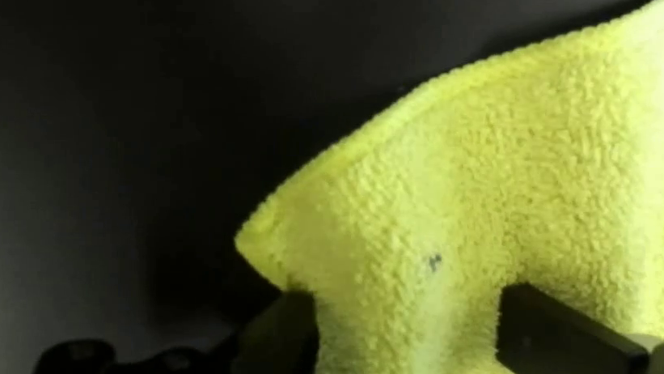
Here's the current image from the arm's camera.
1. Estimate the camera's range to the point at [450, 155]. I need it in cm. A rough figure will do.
14cm
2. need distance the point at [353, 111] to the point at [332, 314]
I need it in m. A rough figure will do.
0.05m
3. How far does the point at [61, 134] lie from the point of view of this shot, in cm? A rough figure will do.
13cm
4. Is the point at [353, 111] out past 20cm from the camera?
no
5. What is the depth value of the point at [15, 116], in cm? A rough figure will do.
13cm
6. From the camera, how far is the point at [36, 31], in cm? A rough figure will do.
13cm
